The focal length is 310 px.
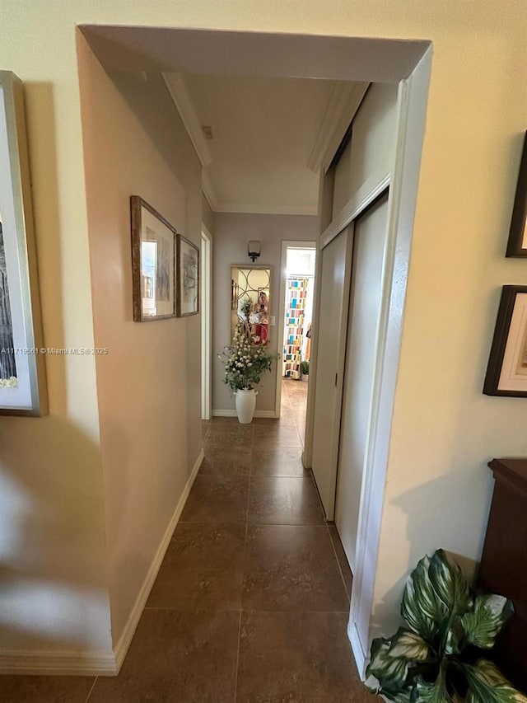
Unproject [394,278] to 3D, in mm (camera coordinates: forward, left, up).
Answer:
(1029, -439, 244)

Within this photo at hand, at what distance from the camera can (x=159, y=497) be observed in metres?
1.65

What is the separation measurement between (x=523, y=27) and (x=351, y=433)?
161 centimetres

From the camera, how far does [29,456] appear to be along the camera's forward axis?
1.05 metres

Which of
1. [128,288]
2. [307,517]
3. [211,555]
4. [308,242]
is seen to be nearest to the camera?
[128,288]

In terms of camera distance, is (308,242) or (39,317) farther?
(308,242)

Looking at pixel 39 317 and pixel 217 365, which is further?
pixel 217 365

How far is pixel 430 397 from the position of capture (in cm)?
100

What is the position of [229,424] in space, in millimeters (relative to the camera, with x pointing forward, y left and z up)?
(3672, 410, -870)

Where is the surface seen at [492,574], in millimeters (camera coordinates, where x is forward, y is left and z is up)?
(1001, -750, -730)

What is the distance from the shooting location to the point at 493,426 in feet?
3.33

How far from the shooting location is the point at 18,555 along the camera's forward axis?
112cm

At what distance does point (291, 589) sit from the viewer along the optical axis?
61.4 inches

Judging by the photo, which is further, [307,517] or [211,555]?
[307,517]

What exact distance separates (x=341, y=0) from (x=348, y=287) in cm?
116

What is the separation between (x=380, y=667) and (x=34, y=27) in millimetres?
2084

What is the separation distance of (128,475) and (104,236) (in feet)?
3.02

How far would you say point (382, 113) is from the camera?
4.15ft

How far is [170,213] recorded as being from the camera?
1671 millimetres

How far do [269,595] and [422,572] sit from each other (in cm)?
87

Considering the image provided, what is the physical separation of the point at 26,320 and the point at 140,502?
0.92 metres

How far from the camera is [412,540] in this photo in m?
1.09

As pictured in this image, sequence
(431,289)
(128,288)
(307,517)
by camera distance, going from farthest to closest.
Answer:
(307,517), (128,288), (431,289)
